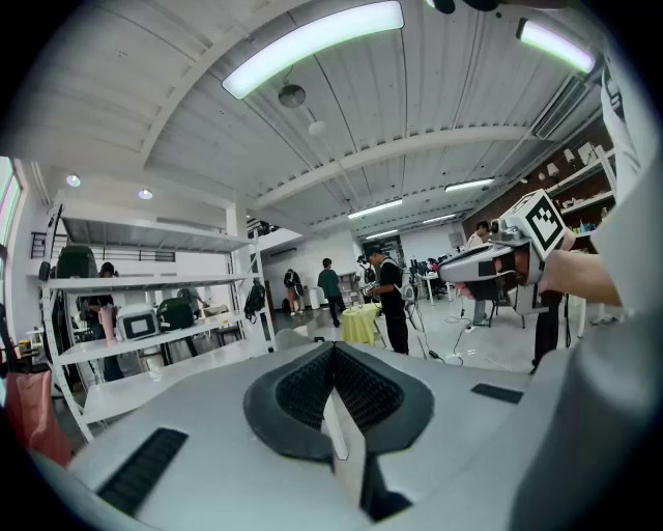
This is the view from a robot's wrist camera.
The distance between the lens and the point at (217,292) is 378 centimeters.
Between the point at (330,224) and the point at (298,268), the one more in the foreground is the point at (330,224).
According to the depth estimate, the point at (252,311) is 157 centimeters from the camera.
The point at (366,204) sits 376 centimeters from the camera.
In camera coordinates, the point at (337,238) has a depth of 511 centimeters.
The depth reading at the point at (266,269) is 567 centimeters.
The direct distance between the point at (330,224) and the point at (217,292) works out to 376 centimeters.
